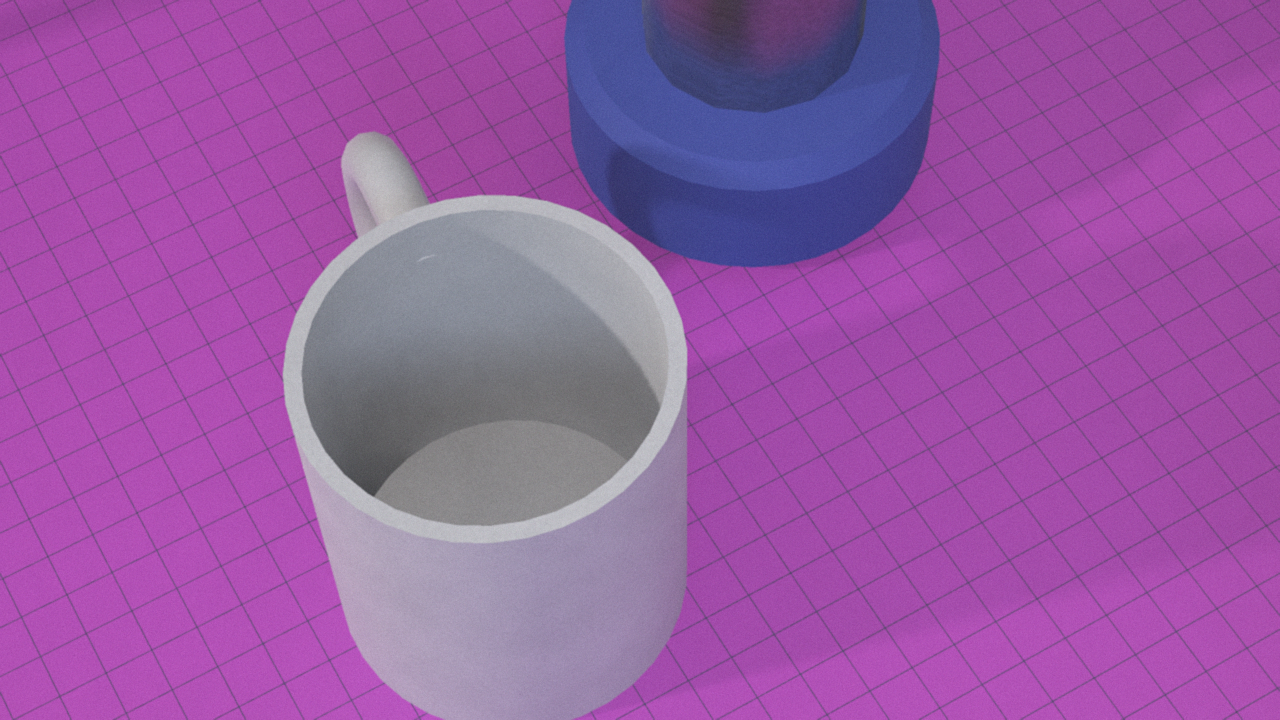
**Depth of the spot at pixel <669, 62> from the viewer?**
47.7 cm

**Range to the spot at pixel <250, 122>?**
52.2 cm

**Please estimate how far the mug located at <492, 425> lies from the spot at pixel <1001, 204>.**
11.6 cm

**Does the mug located at <492, 425> lie beyond 20 cm of the camera?**
yep

**How far into the scene is the spot at pixel <641, 703>, counting from the camera?**
45.4 cm

**Given 92 cm, is the spot at pixel <1139, 230> nearer the camera than that?**
yep

